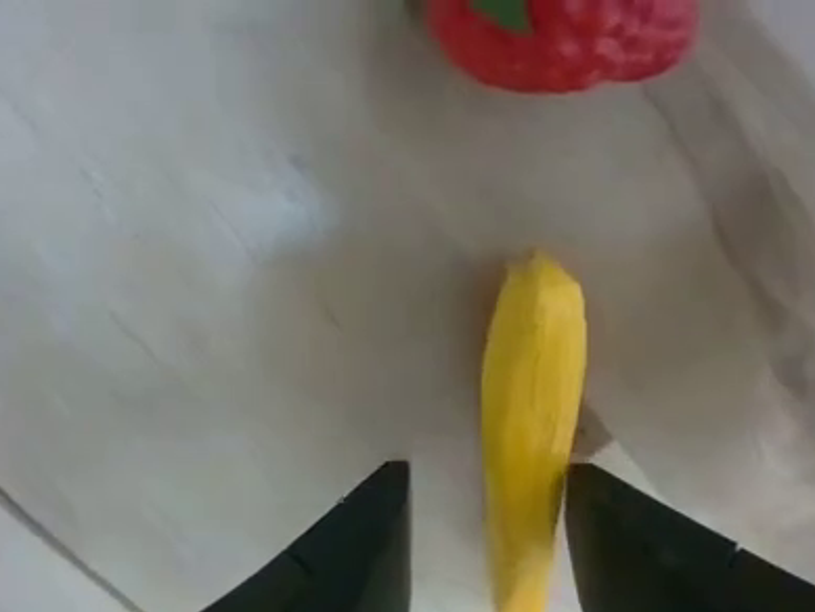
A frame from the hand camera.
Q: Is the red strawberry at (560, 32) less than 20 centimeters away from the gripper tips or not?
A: Yes.
